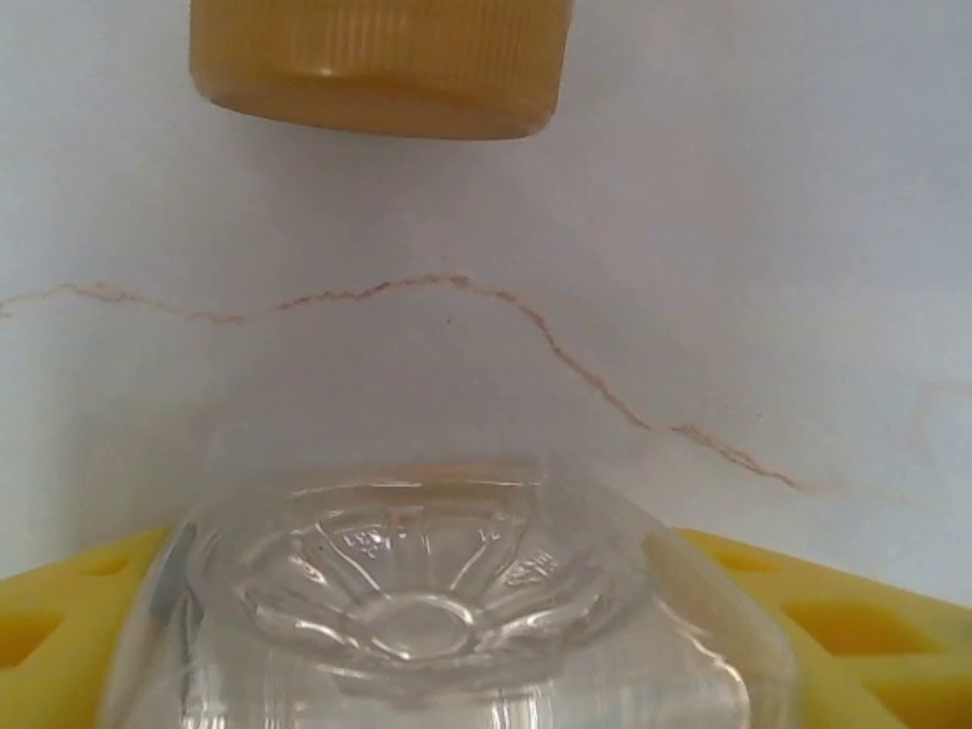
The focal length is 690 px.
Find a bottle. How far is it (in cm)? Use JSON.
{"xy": [423, 590], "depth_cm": 9.1}
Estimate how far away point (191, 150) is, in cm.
9.5
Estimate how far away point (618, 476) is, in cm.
10.9
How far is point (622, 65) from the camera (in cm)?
10.4
